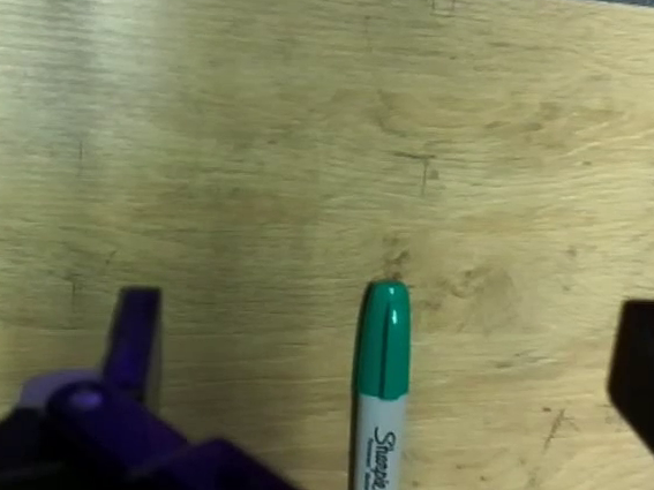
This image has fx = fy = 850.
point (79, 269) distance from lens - 346 mm.
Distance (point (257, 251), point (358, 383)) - 79 mm.
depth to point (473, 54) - 385 mm.
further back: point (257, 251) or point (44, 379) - Point (257, 251).
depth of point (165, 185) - 351 mm.
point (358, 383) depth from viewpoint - 395 mm.
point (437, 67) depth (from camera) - 381 mm.
